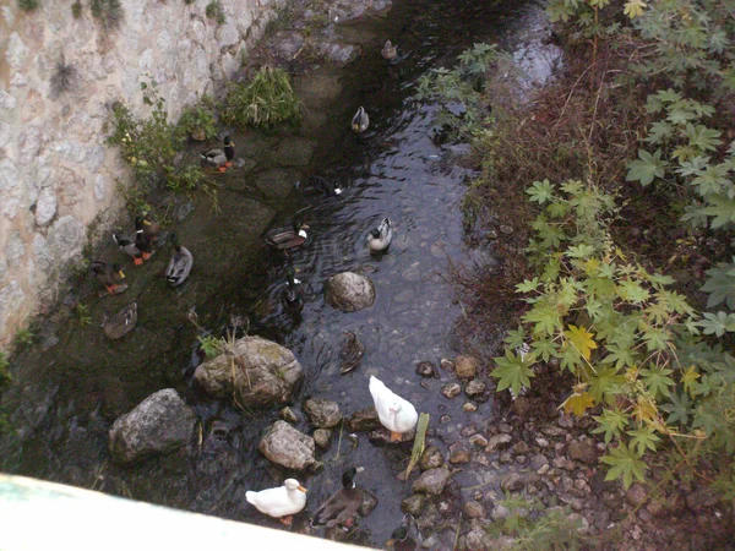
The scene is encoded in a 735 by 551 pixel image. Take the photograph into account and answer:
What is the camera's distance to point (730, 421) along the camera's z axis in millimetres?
4320

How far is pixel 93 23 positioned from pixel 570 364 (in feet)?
22.8

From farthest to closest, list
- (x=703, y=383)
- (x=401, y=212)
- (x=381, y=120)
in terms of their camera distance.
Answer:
(x=381, y=120)
(x=401, y=212)
(x=703, y=383)

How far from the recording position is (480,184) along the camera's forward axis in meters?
8.71

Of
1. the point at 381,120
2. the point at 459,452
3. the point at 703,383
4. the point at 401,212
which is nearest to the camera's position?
the point at 703,383

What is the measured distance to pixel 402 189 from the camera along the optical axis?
30.7 ft

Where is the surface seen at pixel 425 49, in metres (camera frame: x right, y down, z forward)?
(1.16, -4.52, 12.30)

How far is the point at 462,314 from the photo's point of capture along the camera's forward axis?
24.2 ft

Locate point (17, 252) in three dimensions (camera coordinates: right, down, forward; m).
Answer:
(-3.90, -0.25, 6.86)

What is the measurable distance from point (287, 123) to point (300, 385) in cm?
544

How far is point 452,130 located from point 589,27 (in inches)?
101

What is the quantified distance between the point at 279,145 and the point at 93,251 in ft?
11.8

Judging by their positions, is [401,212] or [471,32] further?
[471,32]

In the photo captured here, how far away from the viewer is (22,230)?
6.90 m

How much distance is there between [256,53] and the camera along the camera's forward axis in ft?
37.7

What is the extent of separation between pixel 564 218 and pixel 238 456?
4475mm

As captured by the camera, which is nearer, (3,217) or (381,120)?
(3,217)

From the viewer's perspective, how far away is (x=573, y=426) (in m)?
6.01

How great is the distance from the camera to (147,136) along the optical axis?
28.2 ft

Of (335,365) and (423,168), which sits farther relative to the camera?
(423,168)

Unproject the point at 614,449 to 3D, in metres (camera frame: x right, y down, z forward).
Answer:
(1.97, 1.39, 4.91)

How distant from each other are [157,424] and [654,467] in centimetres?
466

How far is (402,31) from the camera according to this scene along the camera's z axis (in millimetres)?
12938
